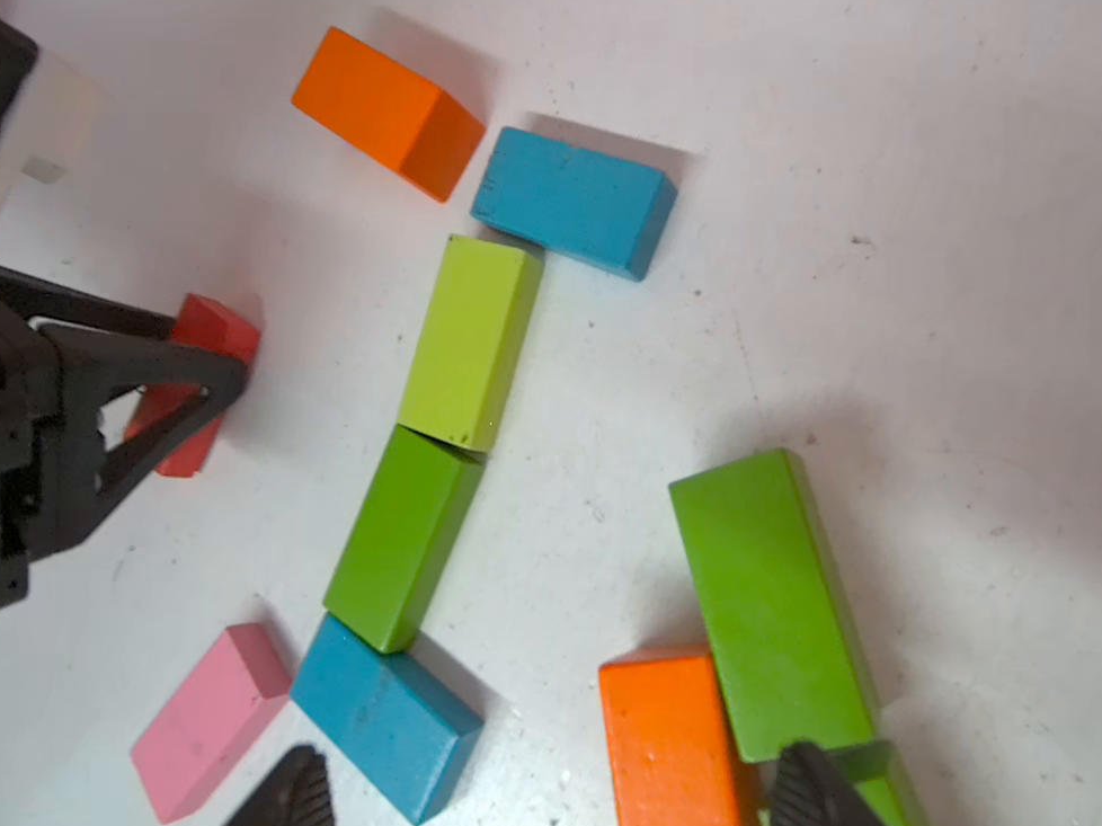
distance from the blue block located at (x=585, y=203) to the orange block located at (x=682, y=795) is roughly 0.15 meters
Looking at the orange block located at (x=682, y=795) and the blue block located at (x=585, y=203), what sits nearer the lens is the orange block.
For the blue block located at (x=585, y=203), the width is 0.03 meters.
